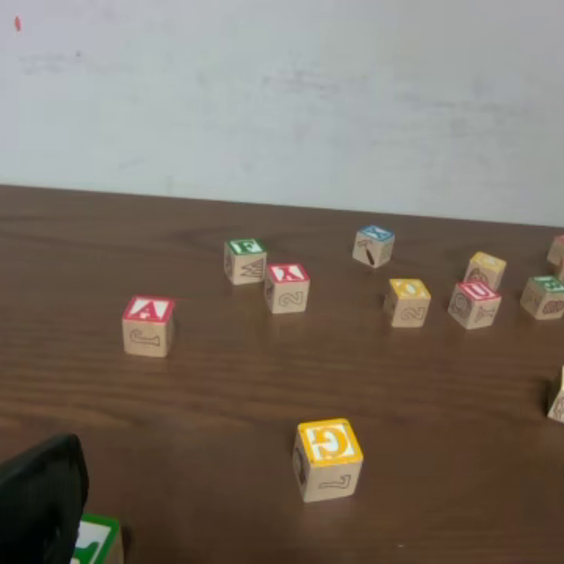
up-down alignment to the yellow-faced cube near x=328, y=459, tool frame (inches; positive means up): -5
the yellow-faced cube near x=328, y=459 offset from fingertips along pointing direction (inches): 5
